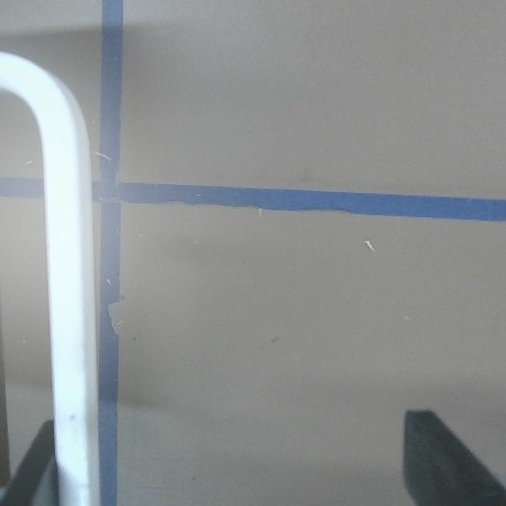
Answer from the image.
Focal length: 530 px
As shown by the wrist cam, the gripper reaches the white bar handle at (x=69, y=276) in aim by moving up.
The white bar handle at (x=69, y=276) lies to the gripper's left.
